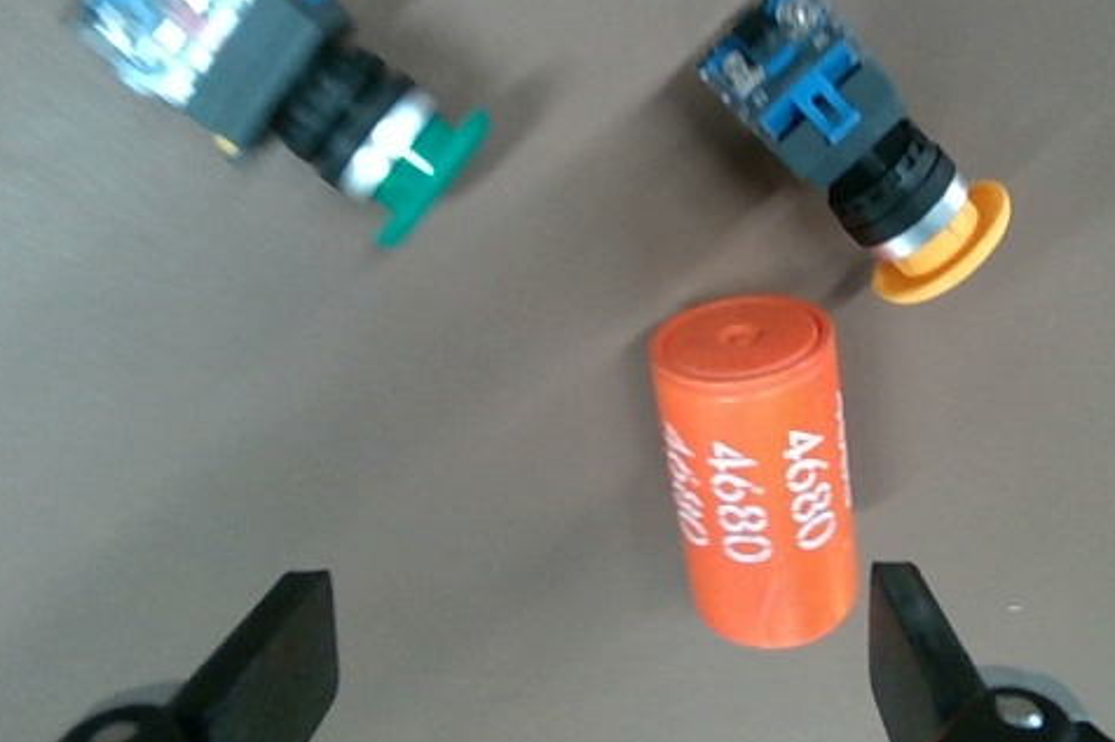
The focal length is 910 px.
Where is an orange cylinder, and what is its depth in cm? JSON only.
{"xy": [743, 363], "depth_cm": 20.8}
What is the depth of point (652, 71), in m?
0.219
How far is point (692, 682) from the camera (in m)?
0.282
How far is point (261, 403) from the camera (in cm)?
23.3
